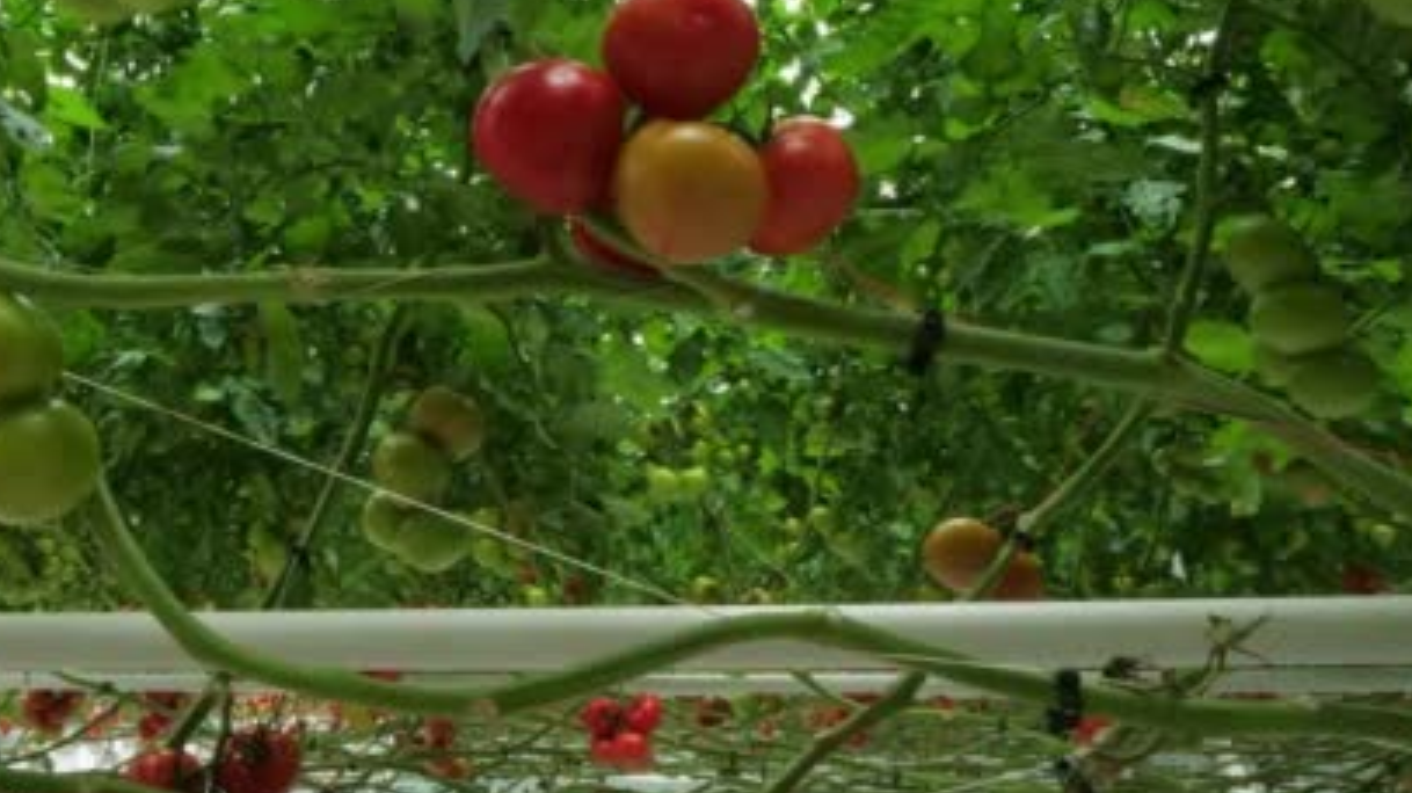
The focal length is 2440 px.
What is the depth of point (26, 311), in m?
1.155
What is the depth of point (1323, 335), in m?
1.511
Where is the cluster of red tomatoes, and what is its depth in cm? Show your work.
Pixel: (669, 137)
Opposite edges: (488, 88), (857, 186)
Size in the image = √((857 − 488)² + (186 − 88)²) = 382 px
True size ≈ 17.2 cm
Distance from the camera = focal length × true size / size in the image = 2440 × 17.2 / 382 = 109.9 cm
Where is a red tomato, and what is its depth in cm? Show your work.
Pixel: (551, 133)
Opposite edges: (512, 71), (596, 206)
Size in the image = √((596 − 512)² + (206 − 71)²) = 159 px
True size ≈ 7.2 cm
Distance from the camera = focal length × true size / size in the image = 2440 × 7.2 / 159 = 110.5 cm
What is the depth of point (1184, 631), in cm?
136.0
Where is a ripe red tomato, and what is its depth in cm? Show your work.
Pixel: (679, 43)
Opposite edges: (603, 57), (759, 29)
Size in the image = √((759 − 603)² + (57 − 29)²) = 158 px
True size ≈ 7.2 cm
Distance from the camera = focal length × true size / size in the image = 2440 × 7.2 / 158 = 111.2 cm
